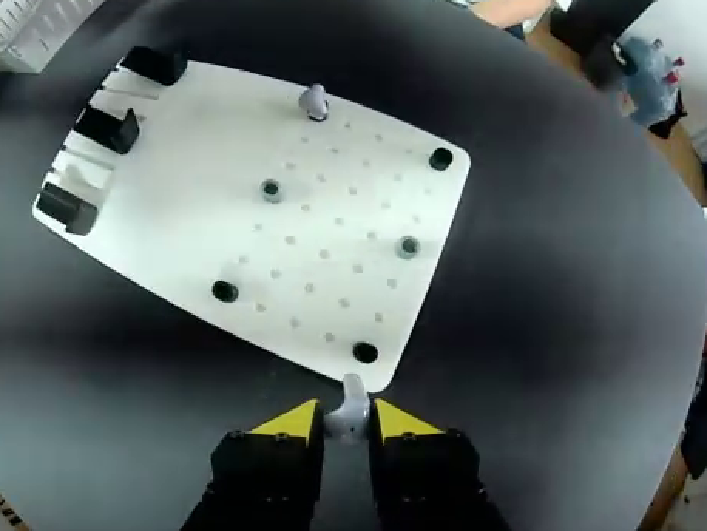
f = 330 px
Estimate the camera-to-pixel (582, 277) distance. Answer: 19.7 centimetres.
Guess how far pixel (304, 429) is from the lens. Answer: 9.1 centimetres.
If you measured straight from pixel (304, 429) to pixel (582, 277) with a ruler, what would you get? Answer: 21.6 centimetres.
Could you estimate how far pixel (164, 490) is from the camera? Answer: 14.9 centimetres.
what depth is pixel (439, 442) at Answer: 8.3 centimetres.
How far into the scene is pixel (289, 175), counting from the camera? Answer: 18.1 centimetres.
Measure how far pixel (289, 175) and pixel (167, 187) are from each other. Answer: 7.7 centimetres.
